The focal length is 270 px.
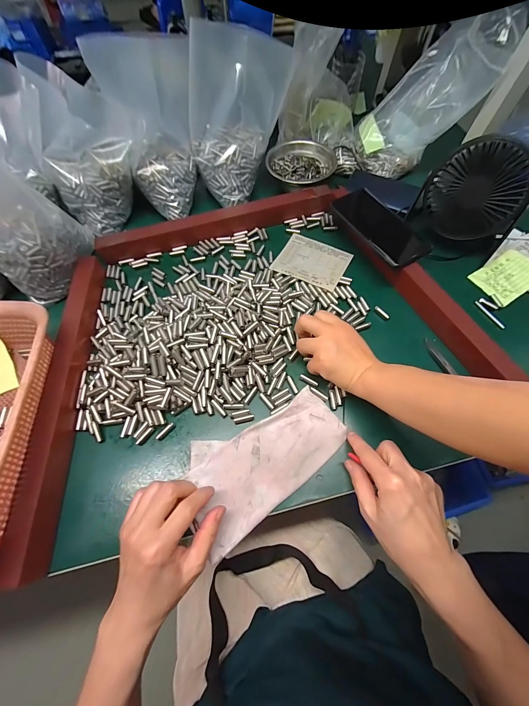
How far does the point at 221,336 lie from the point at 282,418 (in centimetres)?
13.0

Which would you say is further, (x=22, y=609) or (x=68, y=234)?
(x=22, y=609)

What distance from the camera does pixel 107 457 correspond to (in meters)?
0.322

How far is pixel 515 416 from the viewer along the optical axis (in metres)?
0.180

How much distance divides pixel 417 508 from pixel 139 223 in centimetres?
60.7

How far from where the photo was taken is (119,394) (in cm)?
34.4

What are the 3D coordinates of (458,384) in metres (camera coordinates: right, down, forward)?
(0.156, 0.025, 0.221)

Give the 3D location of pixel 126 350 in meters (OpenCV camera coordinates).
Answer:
(-0.182, -0.004, 0.362)

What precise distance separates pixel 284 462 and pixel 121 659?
0.202m

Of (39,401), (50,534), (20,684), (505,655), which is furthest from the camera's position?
(20,684)

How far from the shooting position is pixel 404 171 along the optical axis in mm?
523

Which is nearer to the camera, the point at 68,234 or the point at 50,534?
the point at 50,534

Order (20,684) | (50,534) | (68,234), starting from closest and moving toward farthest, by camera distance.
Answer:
(50,534)
(68,234)
(20,684)

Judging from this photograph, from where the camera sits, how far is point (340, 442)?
317mm

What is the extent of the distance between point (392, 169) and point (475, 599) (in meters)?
0.622

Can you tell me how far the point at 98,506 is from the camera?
30.1 centimetres

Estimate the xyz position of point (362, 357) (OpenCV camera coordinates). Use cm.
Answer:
(11.4, 0.5, 31.9)

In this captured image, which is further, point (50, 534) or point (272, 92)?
point (272, 92)

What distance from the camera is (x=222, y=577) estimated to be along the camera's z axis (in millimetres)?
408

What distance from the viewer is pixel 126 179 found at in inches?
17.91

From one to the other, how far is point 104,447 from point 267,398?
0.664 ft

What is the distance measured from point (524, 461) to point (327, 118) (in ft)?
2.007

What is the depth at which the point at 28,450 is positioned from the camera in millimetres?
291
